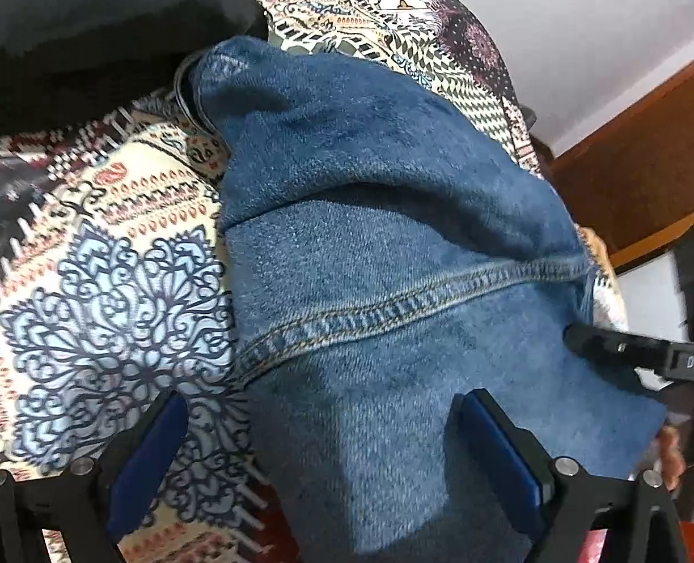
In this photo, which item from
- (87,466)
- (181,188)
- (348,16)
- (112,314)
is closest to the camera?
(87,466)

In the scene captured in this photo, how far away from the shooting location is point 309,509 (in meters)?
0.091

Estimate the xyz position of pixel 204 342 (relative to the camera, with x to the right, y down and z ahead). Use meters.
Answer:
(-0.059, 0.025, 0.135)

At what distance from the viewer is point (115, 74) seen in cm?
12.2

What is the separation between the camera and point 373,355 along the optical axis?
0.341 ft

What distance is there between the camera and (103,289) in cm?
12.2

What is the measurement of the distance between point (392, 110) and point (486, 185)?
0.047 metres

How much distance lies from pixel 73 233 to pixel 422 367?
0.518 ft

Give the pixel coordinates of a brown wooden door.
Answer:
[674,146]

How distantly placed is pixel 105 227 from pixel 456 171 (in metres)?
0.153

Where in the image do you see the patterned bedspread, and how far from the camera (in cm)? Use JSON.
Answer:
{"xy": [97, 295], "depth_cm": 11.9}

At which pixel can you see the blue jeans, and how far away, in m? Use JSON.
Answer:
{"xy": [379, 271], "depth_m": 0.114}

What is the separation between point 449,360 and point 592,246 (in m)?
0.410

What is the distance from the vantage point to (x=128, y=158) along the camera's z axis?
14.9cm

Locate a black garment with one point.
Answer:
(56, 16)

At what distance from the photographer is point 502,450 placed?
0.079 metres

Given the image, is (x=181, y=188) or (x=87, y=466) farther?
(x=181, y=188)

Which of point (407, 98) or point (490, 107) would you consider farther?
point (490, 107)

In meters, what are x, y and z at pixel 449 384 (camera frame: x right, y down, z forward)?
(0.035, 0.034, 0.111)

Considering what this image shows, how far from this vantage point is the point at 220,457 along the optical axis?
0.389 ft

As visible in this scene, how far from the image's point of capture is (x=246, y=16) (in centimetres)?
14.4
